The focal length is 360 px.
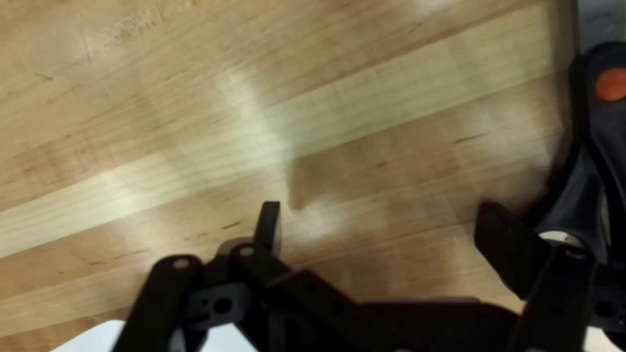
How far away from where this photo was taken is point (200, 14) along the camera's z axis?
0.521ft

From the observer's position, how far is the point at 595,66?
123 millimetres

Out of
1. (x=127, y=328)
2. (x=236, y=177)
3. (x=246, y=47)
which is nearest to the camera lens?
(x=127, y=328)

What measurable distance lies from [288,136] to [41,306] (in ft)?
0.683

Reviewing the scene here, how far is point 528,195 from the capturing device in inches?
6.01

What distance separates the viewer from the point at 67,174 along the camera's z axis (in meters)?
0.200

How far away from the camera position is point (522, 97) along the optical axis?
5.60 inches

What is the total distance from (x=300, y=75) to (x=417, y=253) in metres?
0.099

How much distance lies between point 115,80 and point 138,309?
0.132m

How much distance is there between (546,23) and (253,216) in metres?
0.149

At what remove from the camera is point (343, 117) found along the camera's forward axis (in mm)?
159

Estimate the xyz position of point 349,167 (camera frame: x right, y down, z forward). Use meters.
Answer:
(0.017, -0.004, 0.165)

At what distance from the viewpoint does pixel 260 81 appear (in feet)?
0.531

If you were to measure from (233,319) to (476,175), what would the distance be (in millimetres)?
114

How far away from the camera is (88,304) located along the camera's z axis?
0.744 ft

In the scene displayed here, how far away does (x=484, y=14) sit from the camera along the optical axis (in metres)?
0.136

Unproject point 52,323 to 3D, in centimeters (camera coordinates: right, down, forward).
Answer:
(-17.3, 9.7, 23.9)

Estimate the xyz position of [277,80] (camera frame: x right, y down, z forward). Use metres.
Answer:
(-0.016, -0.043, 0.160)

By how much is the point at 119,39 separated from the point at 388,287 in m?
0.177

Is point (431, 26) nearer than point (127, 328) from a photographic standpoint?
No

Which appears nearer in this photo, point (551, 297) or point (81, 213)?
point (551, 297)

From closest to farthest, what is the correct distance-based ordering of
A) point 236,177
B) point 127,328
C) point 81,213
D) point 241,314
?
point 127,328, point 241,314, point 236,177, point 81,213

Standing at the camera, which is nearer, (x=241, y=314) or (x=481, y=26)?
(x=241, y=314)
